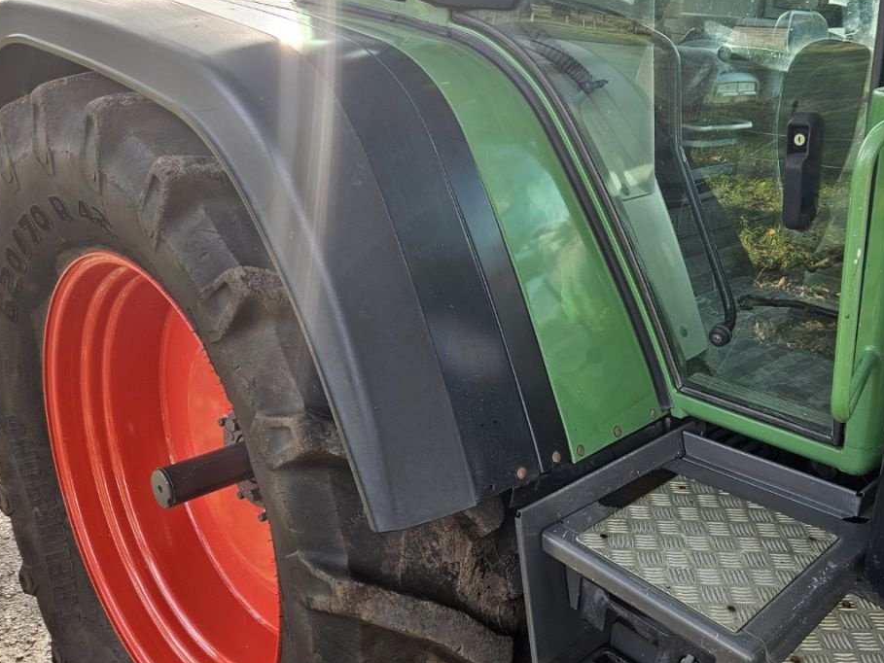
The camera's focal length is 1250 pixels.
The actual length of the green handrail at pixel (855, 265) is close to 0.4 m.
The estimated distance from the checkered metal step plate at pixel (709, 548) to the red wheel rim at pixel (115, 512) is 1.6 m.
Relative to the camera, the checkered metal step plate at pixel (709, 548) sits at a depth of 2.1 m.
